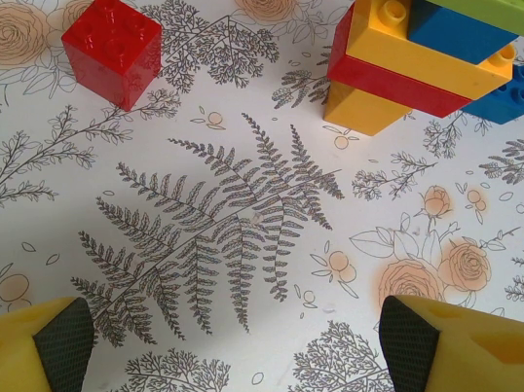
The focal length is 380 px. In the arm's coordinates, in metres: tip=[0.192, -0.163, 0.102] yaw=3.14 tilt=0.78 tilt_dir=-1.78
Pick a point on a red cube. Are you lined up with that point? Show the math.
Red cube: pixel (113, 47)
Where the gripper would land if lowered straight down: (197, 306)
Error right in the image ≈ -0.042 m
Error up in the image ≈ 0.109 m
Image right, in the arm's axes = (cos(yaw), sin(yaw)) = (cos(3.14), sin(3.14)) = (-1.000, 0.002)
Image up, in the arm's axes = (-sin(yaw), cos(yaw)) = (-0.002, -1.000)
Move = error right × image right + error up × image up = -0.042 × (-1.000, 0.002) + 0.109 × (-0.002, -1.000) = (0.042, -0.109) m
Goal = tip + move = (0.192, -0.163) + (0.042, -0.109) = (0.234, -0.272) m
Distance to move = √(0.042² + (-0.109)²) = 0.117 m
Lined up (within 0.02 m)? 0.117 ≥ 0.02, so no
